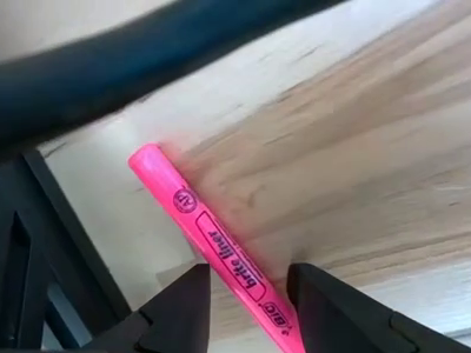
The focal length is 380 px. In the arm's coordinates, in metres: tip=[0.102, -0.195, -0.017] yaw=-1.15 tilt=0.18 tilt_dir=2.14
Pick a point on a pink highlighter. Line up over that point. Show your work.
Pink highlighter: pixel (213, 241)
Where the gripper would land: (256, 281)
Error right in the picture: about -0.011 m
Error up in the picture: about 0.016 m
Picture right, in the arm's axes = (cos(yaw), sin(yaw)) = (cos(-1.15), sin(-1.15)) = (0.408, -0.913)
Picture up, in the arm's axes = (-sin(yaw), cos(yaw)) = (0.913, 0.408)
Move = error right * picture right + error up * picture up = -0.011 * (0.408, -0.913) + 0.016 * (0.913, 0.408) = (0.010, 0.017) m
Goal = tip + move = (0.102, -0.195) + (0.010, 0.017) = (0.112, -0.178) m
Length of the move = sqrt(0.010^2 + 0.017^2) = 0.01972 m
Lined up before the move (within 0.02 m)? 0.01972 < 0.02, so yes
